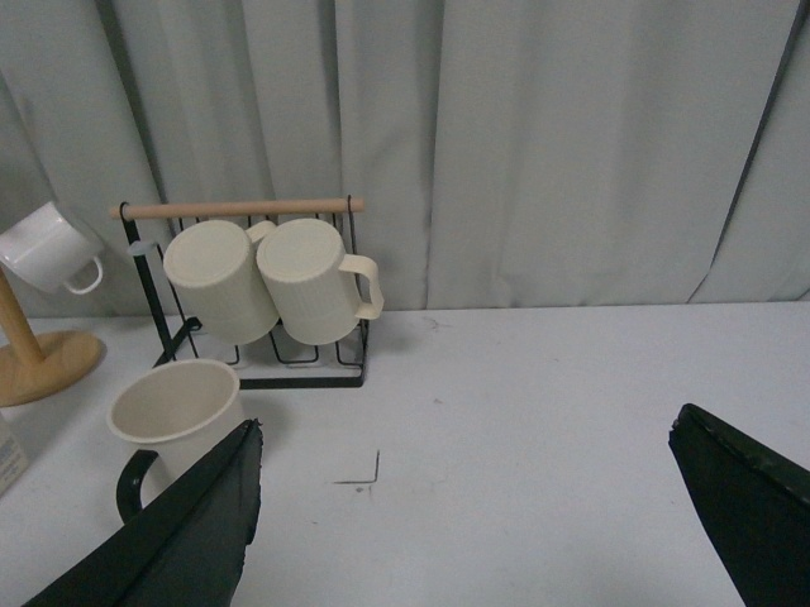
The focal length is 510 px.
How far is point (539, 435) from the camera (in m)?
0.451
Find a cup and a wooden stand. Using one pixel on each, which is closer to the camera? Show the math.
Cup: pixel (308, 268), depth ≈ 41.5 cm
Wooden stand: pixel (43, 363), depth ≈ 53.6 cm
Compare the depths: 41.5 < 53.6
Answer: cup
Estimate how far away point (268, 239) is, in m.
0.434
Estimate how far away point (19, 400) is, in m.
0.497
